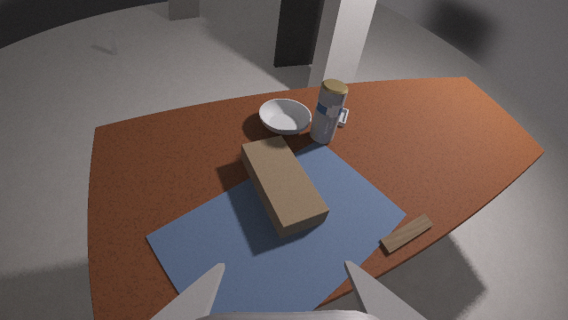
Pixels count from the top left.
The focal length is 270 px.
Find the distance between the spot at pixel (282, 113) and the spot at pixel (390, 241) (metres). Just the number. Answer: 0.370
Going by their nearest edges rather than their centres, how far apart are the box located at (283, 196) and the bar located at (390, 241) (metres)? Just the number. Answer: 0.101
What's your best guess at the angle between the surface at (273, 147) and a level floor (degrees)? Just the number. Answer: 0
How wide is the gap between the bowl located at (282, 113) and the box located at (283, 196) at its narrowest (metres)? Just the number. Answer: 0.026
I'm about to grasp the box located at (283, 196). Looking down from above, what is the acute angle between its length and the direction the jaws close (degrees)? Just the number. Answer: 66
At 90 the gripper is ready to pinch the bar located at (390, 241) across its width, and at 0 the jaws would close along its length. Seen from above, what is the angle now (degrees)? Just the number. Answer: 25
